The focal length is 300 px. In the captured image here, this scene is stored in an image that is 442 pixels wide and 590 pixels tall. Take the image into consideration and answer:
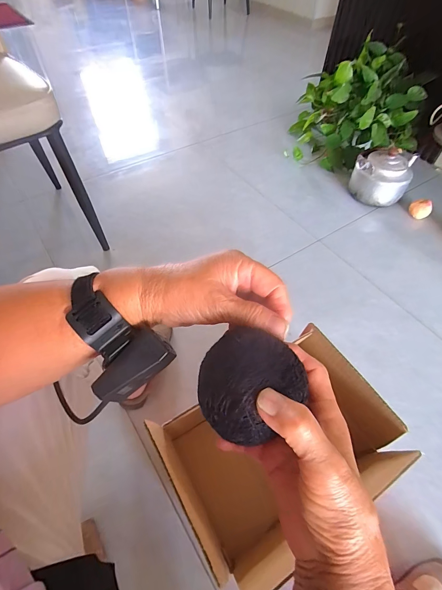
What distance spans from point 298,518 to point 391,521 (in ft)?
2.107

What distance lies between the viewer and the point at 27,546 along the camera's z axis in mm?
256

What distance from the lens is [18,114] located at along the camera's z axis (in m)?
0.638

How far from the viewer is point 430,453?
686mm

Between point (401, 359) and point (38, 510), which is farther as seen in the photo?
point (401, 359)

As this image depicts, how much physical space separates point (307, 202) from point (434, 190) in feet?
1.864

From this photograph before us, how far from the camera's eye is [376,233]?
113.0cm

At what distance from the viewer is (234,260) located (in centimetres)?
25.6

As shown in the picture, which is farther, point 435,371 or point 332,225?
point 332,225

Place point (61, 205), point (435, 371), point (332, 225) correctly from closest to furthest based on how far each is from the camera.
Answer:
1. point (435, 371)
2. point (332, 225)
3. point (61, 205)

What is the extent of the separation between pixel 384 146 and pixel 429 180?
301 millimetres

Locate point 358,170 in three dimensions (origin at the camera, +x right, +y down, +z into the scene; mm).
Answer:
(519, -469, 1151)

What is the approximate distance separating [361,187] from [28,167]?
48.98 inches

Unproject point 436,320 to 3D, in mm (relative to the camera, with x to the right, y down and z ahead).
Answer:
(650, 76, 919)

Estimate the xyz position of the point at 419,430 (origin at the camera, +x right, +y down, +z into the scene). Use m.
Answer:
(0.467, 0.319, 0.717)

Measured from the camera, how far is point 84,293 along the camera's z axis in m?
0.261

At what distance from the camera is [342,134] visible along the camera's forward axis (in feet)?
4.228

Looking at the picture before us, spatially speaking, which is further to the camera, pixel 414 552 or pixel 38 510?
pixel 414 552

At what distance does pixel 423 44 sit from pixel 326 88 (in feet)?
1.273

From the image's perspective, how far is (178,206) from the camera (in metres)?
1.249

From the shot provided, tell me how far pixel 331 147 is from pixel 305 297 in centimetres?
81.9

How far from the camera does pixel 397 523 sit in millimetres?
640

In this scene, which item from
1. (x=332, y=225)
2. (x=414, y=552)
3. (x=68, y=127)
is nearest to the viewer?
(x=414, y=552)
